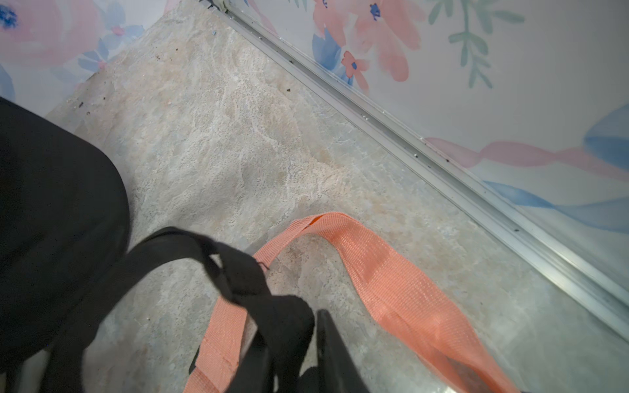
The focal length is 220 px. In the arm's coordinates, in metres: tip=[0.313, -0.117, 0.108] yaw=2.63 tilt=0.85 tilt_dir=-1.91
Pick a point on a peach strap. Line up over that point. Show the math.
Peach strap: pixel (390, 272)
Going straight down, the gripper lands at: (301, 322)
Error right in the picture ~ 0.056 m
Error up in the picture ~ 0.023 m
Picture right, in the arm's axes = (cos(yaw), sin(yaw)) = (cos(2.63), sin(2.63)) = (-0.872, 0.490)
Picture up, in the arm's axes = (-sin(yaw), cos(yaw)) = (-0.490, -0.872)
Move = error right * picture right + error up * picture up = 0.056 * (-0.872, 0.490) + 0.023 * (-0.490, -0.872) = (-0.060, 0.007) m
Goal = tip + move = (0.313, -0.117) + (-0.060, 0.007) = (0.253, -0.110) m
Distance to move = sqrt((-0.060)**2 + 0.007**2) = 0.060 m
Lined up before the move (within 0.02 m)? 0.060 >= 0.02, so no
